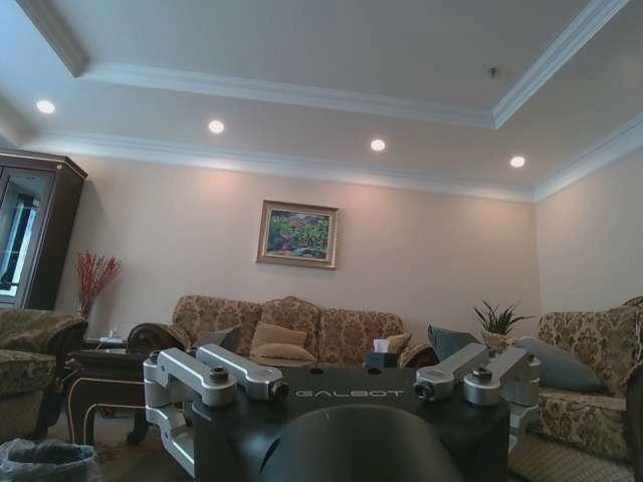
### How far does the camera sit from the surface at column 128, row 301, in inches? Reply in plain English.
The distance from the camera to the surface at column 128, row 301 is 144.6 inches.

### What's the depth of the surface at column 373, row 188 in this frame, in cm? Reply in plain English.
The surface at column 373, row 188 has a depth from the camera of 423.3 centimeters.

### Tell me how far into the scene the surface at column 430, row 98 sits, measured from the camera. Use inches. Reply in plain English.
In this image, the depth of the surface at column 430, row 98 is roughly 127.9 inches.

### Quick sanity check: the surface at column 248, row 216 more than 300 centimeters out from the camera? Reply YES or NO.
YES

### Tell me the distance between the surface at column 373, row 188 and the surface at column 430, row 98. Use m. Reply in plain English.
The straight-line distance between the surface at column 373, row 188 and the surface at column 430, row 98 is 1.204 meters.

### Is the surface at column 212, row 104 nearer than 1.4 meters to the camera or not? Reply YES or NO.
NO

